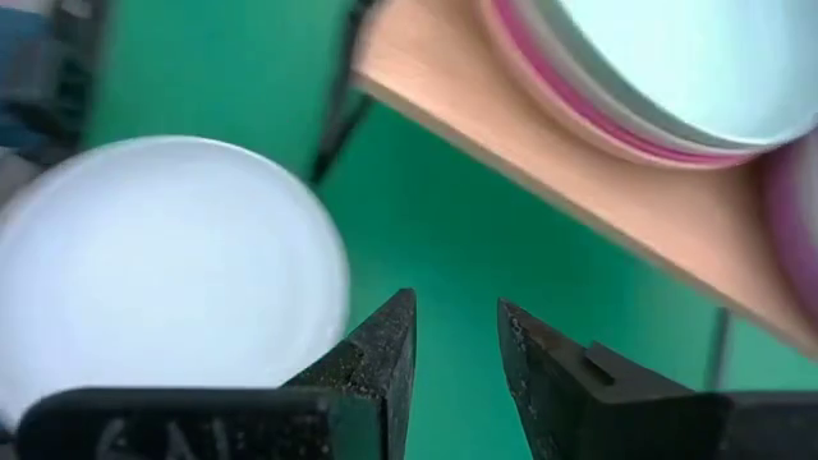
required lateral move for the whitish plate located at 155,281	left
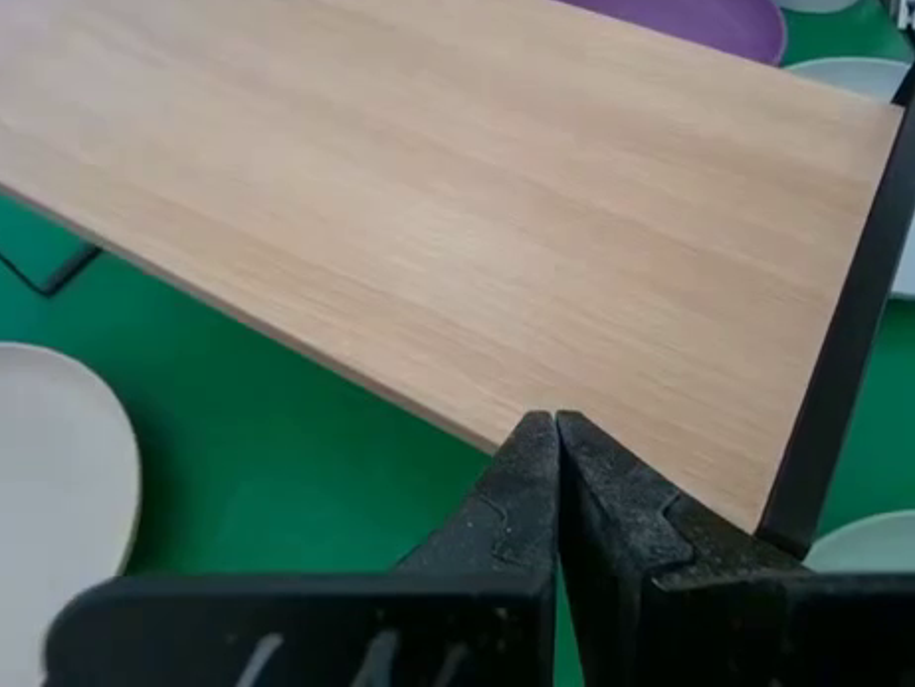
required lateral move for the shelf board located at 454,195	left
